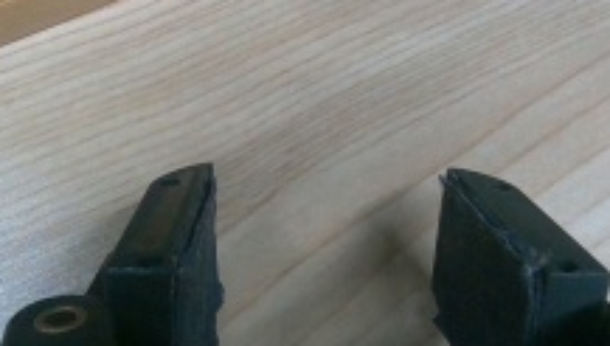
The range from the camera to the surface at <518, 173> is 122 mm.
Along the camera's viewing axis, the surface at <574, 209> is 119 mm out.
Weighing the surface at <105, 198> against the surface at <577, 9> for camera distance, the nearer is the surface at <105, 198>.
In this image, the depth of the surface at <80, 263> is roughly 107 mm.
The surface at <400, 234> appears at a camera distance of 114 mm.
